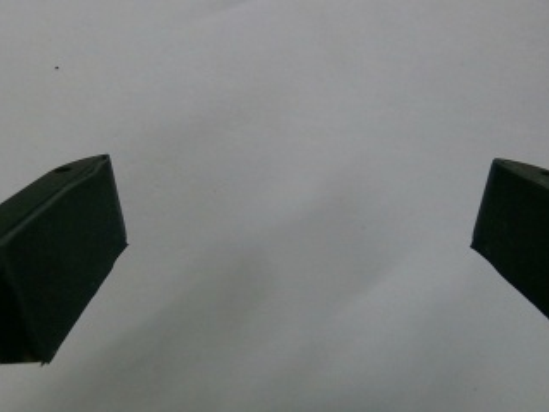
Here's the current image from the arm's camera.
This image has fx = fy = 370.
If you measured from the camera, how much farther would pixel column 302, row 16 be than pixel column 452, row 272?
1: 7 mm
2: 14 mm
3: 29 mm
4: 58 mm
4: 58 mm
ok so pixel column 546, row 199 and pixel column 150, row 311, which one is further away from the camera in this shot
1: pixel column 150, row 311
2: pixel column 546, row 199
1: pixel column 150, row 311
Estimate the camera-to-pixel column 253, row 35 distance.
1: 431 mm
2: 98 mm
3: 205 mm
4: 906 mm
3: 205 mm
